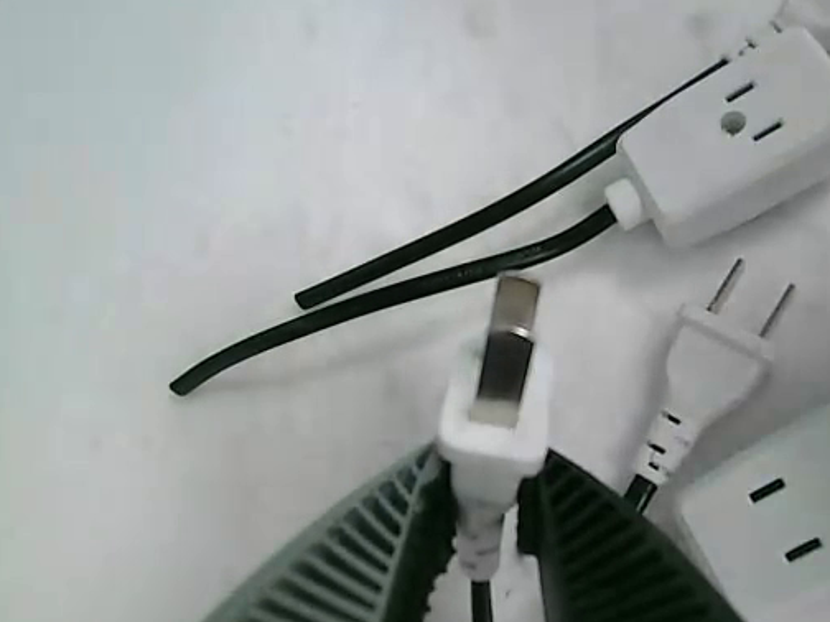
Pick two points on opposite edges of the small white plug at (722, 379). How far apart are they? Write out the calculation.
True span ≈ 1.9 cm
Edge pixels: (667, 362), (754, 389)
Span in pixels = √((754 − 667)² + (389 − 362)²) = 91 px
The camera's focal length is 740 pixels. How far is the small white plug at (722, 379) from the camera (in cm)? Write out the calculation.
Distance = focal length × true span / span in pixels = 740 × 1.9 / 91 = 15.5 cm
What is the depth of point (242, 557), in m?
0.183
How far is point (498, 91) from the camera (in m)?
0.209
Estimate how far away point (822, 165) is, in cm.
16.2
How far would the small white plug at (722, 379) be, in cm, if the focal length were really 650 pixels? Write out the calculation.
Distance = focal length × true span / span in pixels = 650 × 1.9 / 91 = 13.6 cm
